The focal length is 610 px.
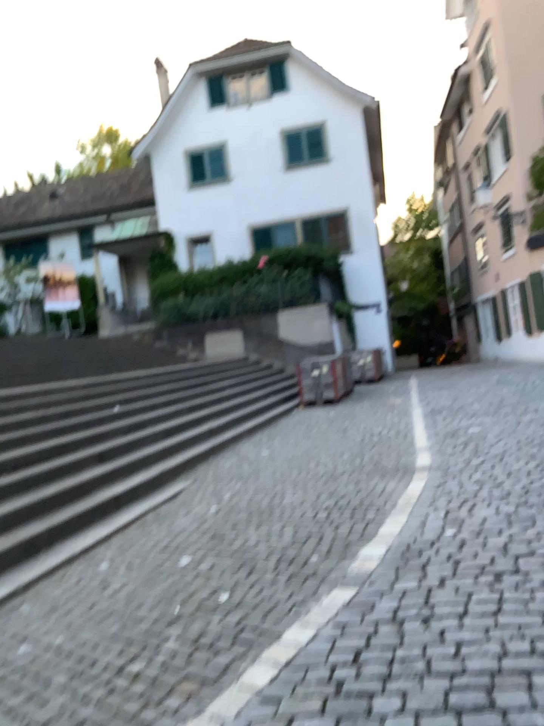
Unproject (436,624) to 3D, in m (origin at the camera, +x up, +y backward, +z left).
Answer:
(-1.23, -2.80, -0.76)

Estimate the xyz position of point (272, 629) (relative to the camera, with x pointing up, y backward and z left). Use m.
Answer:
(-1.35, -3.00, -0.01)

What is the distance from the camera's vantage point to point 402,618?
2.91 metres

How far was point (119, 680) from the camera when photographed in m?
2.69

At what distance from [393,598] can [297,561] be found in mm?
886

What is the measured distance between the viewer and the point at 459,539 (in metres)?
3.78

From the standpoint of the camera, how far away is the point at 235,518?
16.2 ft

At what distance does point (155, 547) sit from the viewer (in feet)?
14.5

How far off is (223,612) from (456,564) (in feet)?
4.37

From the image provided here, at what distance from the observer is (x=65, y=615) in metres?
3.43

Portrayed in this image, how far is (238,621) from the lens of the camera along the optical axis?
124 inches

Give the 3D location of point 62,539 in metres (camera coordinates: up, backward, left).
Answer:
(-1.37, -4.54, 1.55)

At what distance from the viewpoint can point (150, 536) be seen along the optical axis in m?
4.68

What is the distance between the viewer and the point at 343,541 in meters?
4.14
